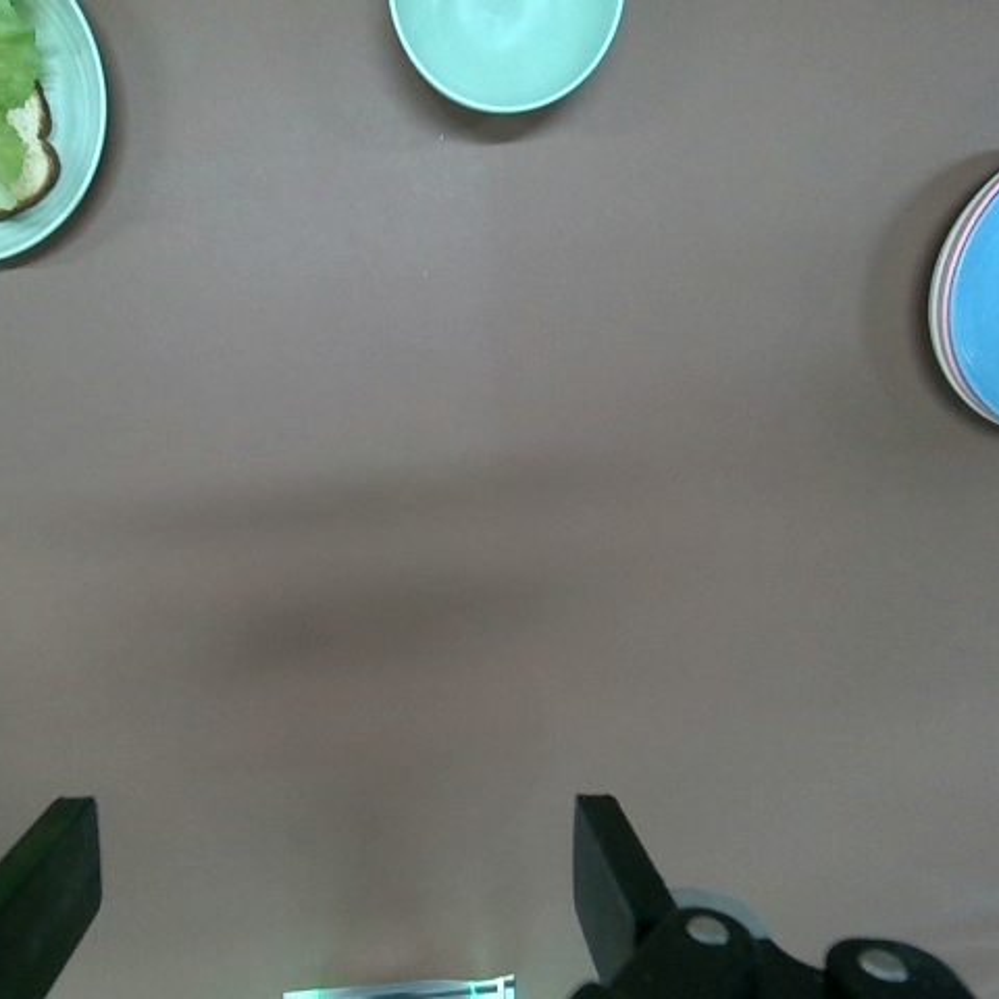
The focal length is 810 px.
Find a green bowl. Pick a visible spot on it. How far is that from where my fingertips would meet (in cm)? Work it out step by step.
Where the fingertips would meet: pixel (339, 813), depth ~ 16.4 cm
Green bowl: pixel (504, 57), depth ~ 49.2 cm
Ahead = object depth - fingertip depth = 49.2 - 16.4 = 32.8 cm
Right of the fingertips ~ 8.1 cm
Down from the fingertips ~ -33.9 cm
Straight-line distance = sqrt(ahead**2 + right**2 + down**2) = sqrt(32.8**2 + 8.1**2 + (-33.9)**2) = 47.9 cm
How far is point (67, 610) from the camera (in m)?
0.58
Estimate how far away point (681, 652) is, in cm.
60.8
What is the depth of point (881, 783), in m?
0.64
